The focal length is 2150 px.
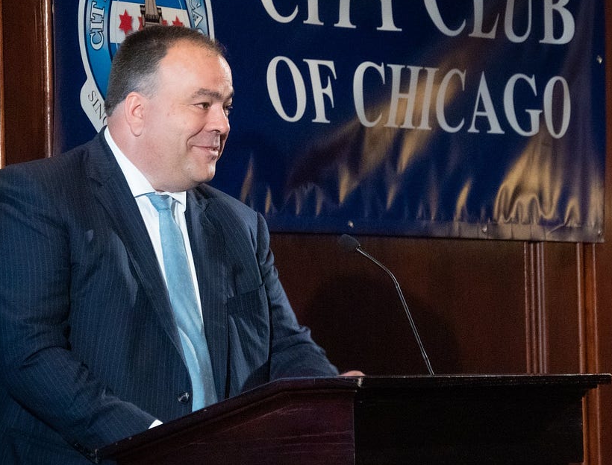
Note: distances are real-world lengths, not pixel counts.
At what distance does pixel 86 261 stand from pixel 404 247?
3.71 m

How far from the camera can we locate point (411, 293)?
830 cm

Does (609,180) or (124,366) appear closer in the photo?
(124,366)

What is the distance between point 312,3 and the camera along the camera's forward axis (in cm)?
780

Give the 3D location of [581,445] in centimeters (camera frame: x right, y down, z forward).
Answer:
(49, 38, 388)

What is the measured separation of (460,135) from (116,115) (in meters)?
3.09

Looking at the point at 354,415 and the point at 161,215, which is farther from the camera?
the point at 161,215

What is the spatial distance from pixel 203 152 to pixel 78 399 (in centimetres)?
126

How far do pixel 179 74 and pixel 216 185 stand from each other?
2.16m

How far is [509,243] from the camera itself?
8609mm

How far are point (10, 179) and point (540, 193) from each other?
4.06m

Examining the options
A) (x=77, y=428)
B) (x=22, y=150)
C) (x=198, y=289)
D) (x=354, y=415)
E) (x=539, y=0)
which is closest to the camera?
(x=354, y=415)

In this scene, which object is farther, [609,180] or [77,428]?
[609,180]

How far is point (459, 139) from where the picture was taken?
8.24 m

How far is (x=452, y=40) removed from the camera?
826cm

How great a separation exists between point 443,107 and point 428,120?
4.1 inches

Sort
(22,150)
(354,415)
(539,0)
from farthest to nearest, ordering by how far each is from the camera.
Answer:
(539,0)
(22,150)
(354,415)

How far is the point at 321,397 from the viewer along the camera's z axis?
3324 millimetres

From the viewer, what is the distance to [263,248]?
570cm

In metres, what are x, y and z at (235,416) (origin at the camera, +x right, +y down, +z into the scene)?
(-0.11, 0.30, 3.46)

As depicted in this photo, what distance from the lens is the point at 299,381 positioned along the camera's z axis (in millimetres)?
3288

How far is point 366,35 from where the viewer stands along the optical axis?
7.99 meters

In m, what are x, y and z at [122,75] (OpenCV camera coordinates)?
(-0.46, -0.39, 5.38)
